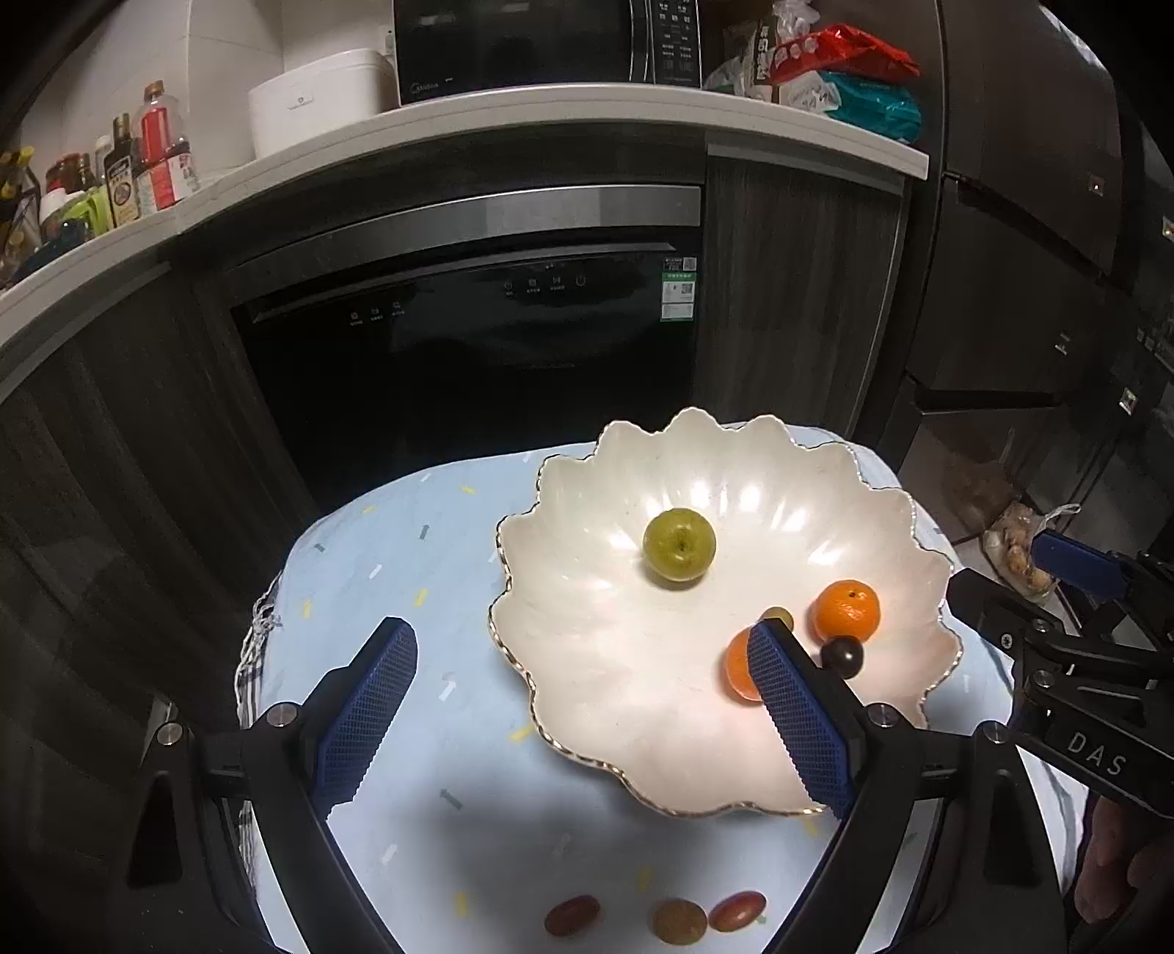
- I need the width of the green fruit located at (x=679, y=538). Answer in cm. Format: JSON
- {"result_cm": 5}
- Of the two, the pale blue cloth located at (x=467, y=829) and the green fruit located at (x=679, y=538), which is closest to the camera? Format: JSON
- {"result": "pale blue cloth"}
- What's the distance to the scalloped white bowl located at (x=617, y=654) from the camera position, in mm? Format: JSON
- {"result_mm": 265}
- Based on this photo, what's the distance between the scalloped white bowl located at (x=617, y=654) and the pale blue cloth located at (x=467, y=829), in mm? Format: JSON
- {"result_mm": 140}
